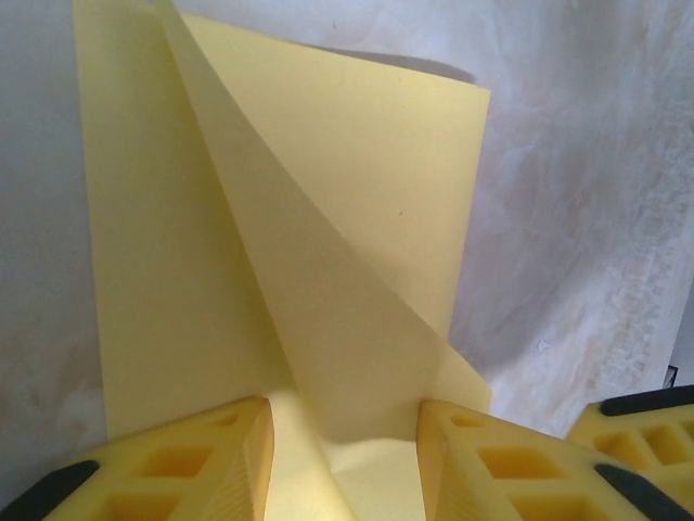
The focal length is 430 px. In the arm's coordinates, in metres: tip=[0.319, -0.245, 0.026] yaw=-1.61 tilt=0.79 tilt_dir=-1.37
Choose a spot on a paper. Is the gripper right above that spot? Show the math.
Paper: at (326, 217)
Spot straight below the gripper: (315, 401)
Gap right in the image ≈ 0.004 m
Gap up in the image ≈ 0.043 m
Image right, in the arm's axes = (cos(yaw), sin(yaw)) = (cos(-1.61), sin(-1.61)) = (-0.039, -0.999)
Image up, in the arm's axes = (-sin(yaw), cos(yaw)) = (0.999, -0.039)
Move = gap right × image right + gap up × image up = 0.004 × (-0.039, -0.999) + 0.043 × (0.999, -0.039) = (0.043, -0.006) m
Target = tip + move = (0.319, -0.245) + (0.043, -0.006) = (0.362, -0.251) m
Length of the move = √(0.043² + (-0.006)²) = 0.043 m
Lined up (within 0.02 m)? 0.043 ≥ 0.02, so no
